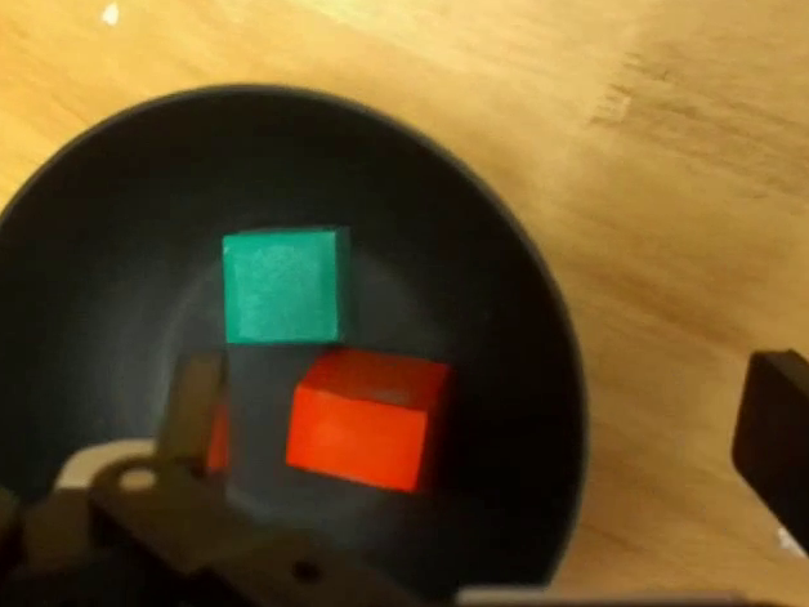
Question: More than 1.7 centimeters wide: is that true of the green block near column 282, row 289? Answer yes or no.
Answer: Yes.

Question: how wide would u say the orange block near column 361, row 437 is
Round it.
Answer: 4 centimeters.

